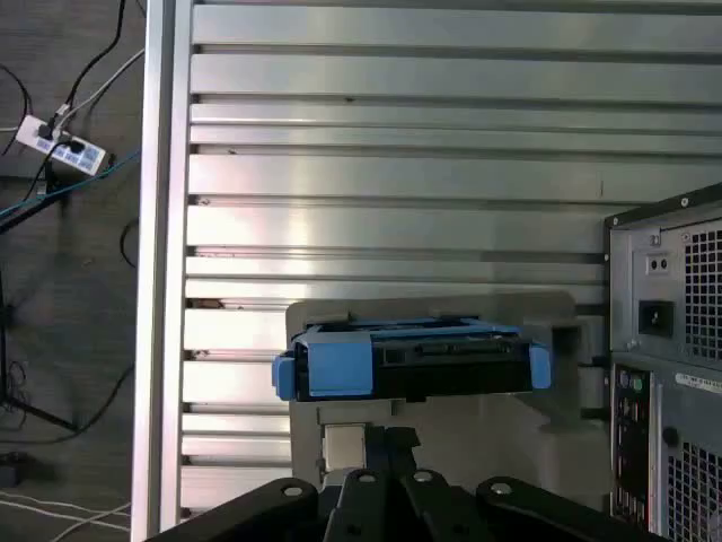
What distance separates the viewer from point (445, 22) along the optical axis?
1.155 feet

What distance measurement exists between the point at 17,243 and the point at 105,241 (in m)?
0.231

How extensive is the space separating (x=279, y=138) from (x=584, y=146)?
23.9 cm

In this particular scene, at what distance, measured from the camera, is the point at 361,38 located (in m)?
0.351

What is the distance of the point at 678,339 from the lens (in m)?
0.283

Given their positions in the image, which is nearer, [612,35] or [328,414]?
[328,414]

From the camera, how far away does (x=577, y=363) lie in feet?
1.091

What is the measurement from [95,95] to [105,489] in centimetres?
105.0

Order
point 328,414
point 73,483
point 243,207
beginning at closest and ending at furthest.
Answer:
point 328,414
point 243,207
point 73,483

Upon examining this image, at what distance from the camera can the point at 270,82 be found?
13.81 inches

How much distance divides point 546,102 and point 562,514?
1.091 ft

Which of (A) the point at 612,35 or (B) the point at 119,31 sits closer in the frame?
(A) the point at 612,35

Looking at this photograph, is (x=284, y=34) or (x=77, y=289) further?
(x=77, y=289)

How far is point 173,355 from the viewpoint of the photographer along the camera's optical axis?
34.1cm

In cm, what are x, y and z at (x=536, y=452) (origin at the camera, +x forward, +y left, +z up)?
(32.9, -13.2, -13.0)

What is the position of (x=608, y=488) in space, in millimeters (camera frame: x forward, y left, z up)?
(330, -187, -158)

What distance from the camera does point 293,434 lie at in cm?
33.1

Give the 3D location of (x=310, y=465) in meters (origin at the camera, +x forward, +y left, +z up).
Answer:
(0.327, 0.035, -0.139)

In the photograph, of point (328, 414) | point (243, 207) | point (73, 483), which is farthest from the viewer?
point (73, 483)

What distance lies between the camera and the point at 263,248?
34.7 cm

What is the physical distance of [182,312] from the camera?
0.344 m

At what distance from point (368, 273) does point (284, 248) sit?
0.067 meters

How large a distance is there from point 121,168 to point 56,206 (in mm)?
196
